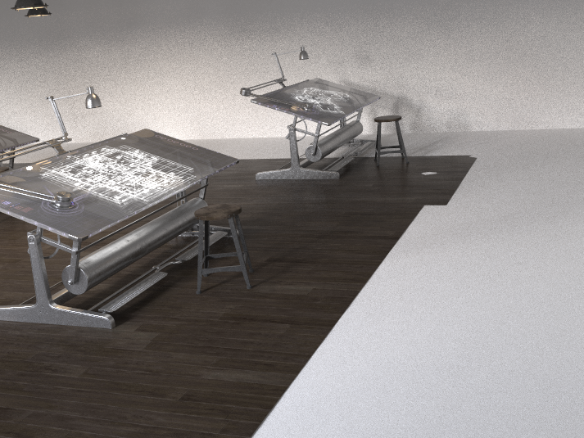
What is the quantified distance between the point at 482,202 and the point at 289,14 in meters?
5.02

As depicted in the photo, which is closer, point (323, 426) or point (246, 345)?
point (323, 426)

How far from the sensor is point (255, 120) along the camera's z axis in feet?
35.5

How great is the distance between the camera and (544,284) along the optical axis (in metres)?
4.45

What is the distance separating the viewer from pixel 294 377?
12.1 feet

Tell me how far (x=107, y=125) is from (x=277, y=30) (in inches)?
134

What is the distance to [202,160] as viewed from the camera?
5817mm

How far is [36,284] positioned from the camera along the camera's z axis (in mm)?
4651

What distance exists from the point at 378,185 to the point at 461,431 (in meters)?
4.37

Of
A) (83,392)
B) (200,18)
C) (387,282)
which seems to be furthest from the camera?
(200,18)

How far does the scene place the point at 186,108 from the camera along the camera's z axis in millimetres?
11198

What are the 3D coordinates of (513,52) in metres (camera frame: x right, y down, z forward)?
(2.87, -2.15, 9.14)

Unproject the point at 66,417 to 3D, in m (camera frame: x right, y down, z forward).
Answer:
(-1.06, 0.93, 3.57)

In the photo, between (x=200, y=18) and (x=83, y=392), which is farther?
(x=200, y=18)

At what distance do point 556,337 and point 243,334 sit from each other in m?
1.71

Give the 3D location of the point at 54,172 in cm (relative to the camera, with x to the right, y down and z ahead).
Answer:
(-161, -32, 501)

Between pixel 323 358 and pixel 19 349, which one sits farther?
pixel 19 349

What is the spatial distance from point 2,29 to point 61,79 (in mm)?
1349

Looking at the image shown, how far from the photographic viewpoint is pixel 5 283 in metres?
5.56

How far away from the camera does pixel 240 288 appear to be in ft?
16.2

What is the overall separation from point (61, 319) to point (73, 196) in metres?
0.77

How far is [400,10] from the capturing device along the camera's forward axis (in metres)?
9.52

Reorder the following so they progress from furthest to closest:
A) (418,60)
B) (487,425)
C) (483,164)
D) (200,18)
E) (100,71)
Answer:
(100,71) → (200,18) → (418,60) → (483,164) → (487,425)
